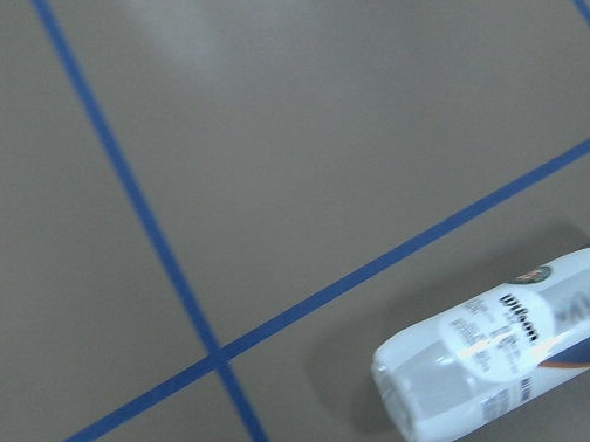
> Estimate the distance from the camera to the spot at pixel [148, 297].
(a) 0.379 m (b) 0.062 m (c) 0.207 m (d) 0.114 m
(a) 0.379 m
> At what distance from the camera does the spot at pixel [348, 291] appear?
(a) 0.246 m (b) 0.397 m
(b) 0.397 m
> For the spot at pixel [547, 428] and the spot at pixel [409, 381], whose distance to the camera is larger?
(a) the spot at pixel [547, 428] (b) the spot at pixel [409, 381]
(a) the spot at pixel [547, 428]
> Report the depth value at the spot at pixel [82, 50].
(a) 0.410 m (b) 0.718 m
(a) 0.410 m
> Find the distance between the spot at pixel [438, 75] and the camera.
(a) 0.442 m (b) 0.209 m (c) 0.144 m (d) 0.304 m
(a) 0.442 m
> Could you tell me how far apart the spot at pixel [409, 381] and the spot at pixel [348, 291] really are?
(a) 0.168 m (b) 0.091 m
(b) 0.091 m
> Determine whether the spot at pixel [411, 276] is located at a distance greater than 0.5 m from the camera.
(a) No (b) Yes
(a) No
